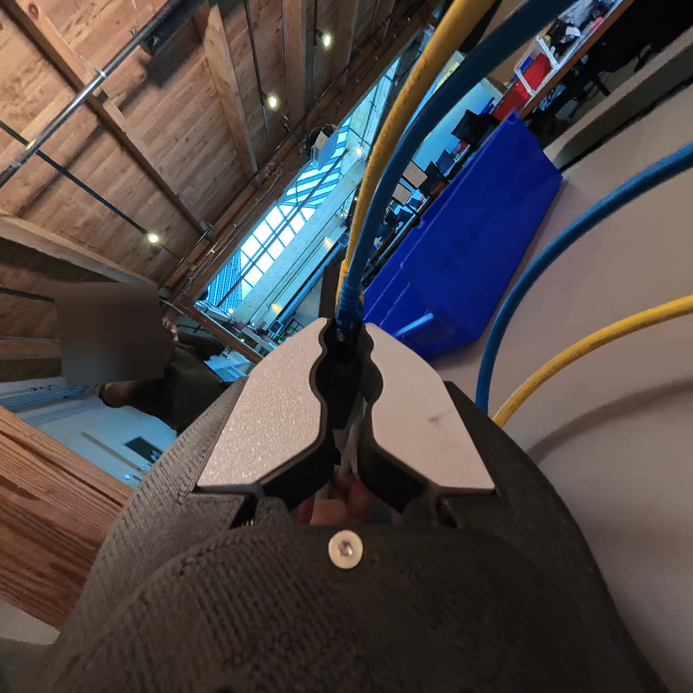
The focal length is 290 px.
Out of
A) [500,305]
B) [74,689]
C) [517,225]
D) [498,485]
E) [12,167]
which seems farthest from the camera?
[12,167]

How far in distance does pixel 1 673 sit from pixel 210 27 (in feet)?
13.416

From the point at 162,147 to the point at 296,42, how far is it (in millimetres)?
2186

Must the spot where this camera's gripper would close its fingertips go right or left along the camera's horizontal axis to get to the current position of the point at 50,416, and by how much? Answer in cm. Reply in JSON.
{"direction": "left", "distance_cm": 354.0}

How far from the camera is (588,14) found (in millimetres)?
1339

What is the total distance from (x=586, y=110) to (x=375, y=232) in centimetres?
394.3

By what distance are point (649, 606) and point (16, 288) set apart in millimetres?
4486

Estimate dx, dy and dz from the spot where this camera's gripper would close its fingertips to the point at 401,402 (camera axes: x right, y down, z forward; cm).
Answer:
(1.6, 2.5, -5.9)

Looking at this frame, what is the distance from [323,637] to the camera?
0.041m

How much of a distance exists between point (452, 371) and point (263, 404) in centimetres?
23.2

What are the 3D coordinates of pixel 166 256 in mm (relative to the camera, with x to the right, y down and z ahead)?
(-2880, -1447, 4655)

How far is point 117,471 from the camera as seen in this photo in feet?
11.511

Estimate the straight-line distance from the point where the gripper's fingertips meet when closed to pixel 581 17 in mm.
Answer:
2307

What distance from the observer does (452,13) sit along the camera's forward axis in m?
0.064

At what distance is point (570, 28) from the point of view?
4.717 ft

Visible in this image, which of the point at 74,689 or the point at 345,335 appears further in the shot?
the point at 345,335

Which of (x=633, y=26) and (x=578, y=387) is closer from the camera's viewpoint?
(x=578, y=387)

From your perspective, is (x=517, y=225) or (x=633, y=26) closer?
(x=517, y=225)

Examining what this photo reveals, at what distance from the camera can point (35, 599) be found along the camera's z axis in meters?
0.532

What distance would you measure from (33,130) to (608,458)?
3.683 metres

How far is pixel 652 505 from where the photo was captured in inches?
3.87

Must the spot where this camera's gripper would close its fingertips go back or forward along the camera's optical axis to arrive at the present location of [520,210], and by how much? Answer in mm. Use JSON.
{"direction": "forward", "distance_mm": 172}

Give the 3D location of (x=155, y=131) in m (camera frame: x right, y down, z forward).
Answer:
(-2.033, -2.287, 3.098)

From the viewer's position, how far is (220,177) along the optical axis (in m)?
4.535

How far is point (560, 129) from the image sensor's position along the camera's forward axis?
203.6cm

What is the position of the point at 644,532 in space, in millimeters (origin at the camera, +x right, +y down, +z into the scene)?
(98, 61, 96)

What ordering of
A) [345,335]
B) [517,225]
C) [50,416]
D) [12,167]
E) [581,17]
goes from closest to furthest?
[345,335] → [517,225] → [581,17] → [12,167] → [50,416]
